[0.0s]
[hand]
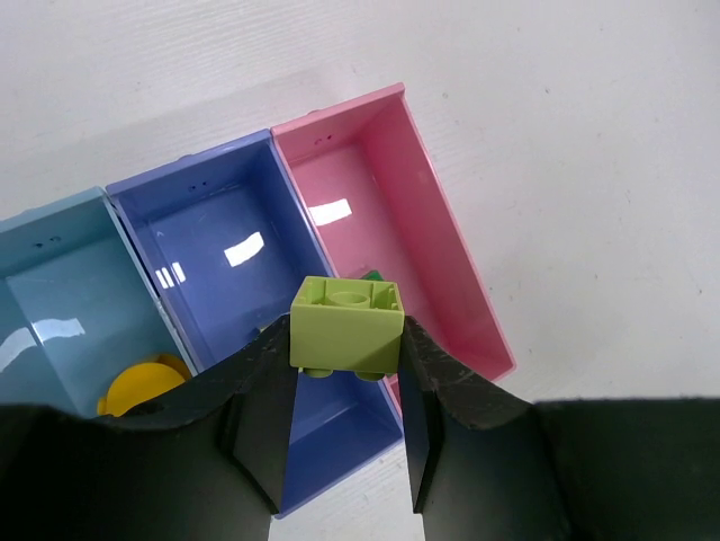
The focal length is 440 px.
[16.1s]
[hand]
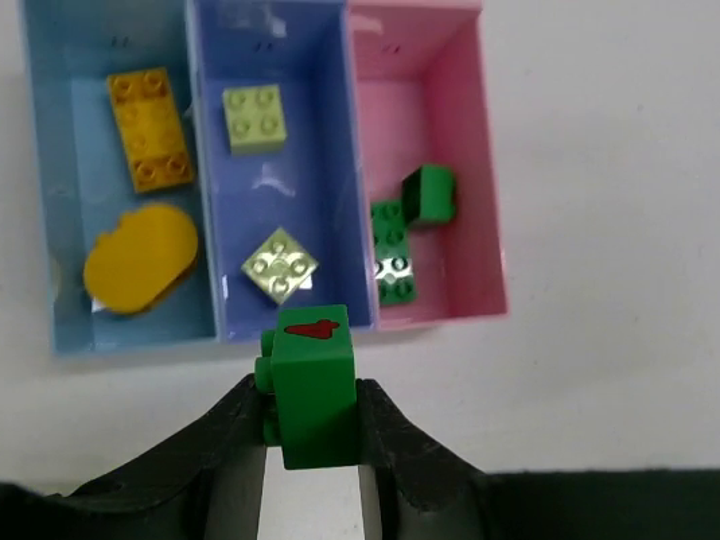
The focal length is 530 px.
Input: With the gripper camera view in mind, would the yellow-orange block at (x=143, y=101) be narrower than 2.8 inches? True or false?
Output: True.
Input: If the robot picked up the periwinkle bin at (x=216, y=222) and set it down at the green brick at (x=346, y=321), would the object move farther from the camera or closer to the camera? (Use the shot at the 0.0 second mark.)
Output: Closer.
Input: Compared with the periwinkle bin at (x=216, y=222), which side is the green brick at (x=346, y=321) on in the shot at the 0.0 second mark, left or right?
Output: Right.
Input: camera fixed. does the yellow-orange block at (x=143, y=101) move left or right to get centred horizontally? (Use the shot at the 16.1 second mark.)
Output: Right.
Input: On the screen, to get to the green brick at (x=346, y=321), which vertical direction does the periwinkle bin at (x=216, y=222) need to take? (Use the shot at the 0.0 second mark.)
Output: Down.
